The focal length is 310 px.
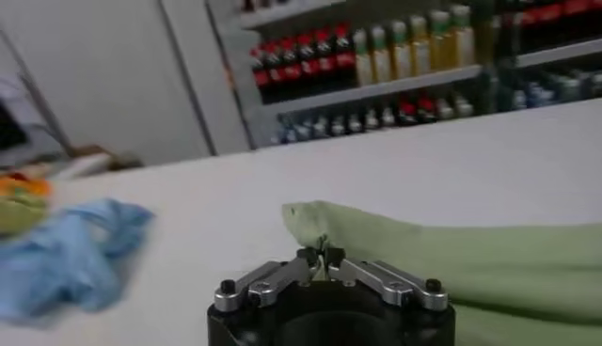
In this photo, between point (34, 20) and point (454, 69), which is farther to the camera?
point (34, 20)

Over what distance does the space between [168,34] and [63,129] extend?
130.8 cm

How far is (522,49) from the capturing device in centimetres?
108.6

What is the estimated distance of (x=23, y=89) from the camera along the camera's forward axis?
2334 mm

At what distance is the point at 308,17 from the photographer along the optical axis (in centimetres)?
144.7

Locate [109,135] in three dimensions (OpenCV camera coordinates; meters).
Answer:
(-1.488, -0.326, 2.391)

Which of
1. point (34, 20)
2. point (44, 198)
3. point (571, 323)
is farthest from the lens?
point (34, 20)

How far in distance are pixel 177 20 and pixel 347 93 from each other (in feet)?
4.208

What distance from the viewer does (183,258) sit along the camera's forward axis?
395mm

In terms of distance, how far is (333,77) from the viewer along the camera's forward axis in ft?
4.186

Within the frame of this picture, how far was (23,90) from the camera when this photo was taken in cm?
233.5

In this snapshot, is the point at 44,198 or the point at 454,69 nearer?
the point at 44,198

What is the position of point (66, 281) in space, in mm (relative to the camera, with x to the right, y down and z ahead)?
(-259, 114, 338)

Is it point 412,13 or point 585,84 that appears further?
point 412,13

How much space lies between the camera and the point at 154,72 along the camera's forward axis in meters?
2.059

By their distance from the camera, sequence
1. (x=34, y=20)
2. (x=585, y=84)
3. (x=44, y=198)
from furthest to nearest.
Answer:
(x=34, y=20), (x=585, y=84), (x=44, y=198)

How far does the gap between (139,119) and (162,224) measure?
209.6 centimetres

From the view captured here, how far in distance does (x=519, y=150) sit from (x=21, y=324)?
66.0cm

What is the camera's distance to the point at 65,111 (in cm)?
236.2

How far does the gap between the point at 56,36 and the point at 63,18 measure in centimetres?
14.6

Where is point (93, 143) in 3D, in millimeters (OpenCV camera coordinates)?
(-1660, -276, 2460)

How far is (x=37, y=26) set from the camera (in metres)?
2.069

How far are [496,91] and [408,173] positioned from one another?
0.872m
